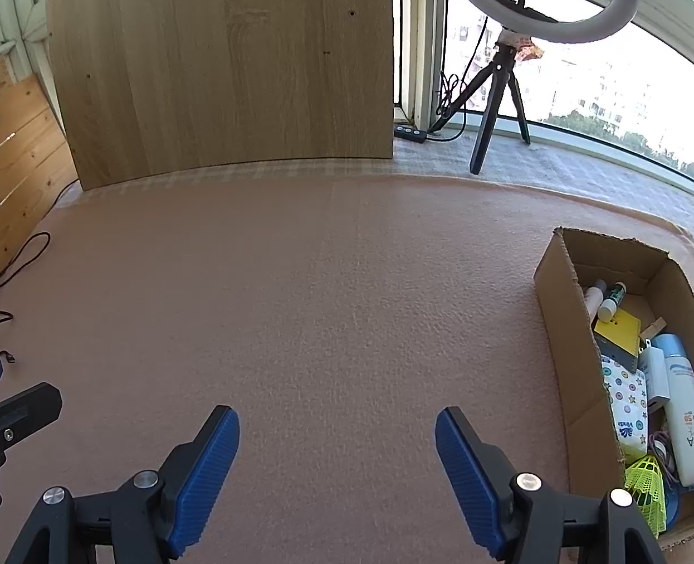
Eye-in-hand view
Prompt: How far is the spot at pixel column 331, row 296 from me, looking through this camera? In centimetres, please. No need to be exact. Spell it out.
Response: Twenty-nine centimetres

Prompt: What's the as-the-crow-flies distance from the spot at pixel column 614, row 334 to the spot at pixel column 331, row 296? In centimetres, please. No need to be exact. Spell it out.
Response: Twenty-six centimetres

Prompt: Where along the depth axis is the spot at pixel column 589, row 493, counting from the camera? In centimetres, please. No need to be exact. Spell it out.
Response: Fifteen centimetres

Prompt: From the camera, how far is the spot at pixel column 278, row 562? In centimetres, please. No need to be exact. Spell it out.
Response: Sixteen centimetres

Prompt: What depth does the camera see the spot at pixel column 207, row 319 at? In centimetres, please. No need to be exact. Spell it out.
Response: Twenty-eight centimetres

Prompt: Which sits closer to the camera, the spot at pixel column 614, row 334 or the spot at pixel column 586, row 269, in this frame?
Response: The spot at pixel column 614, row 334

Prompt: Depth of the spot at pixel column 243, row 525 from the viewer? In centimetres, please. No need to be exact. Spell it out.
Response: Seventeen centimetres

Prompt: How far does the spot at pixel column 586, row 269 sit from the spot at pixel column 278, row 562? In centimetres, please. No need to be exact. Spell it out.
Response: Thirty-five centimetres

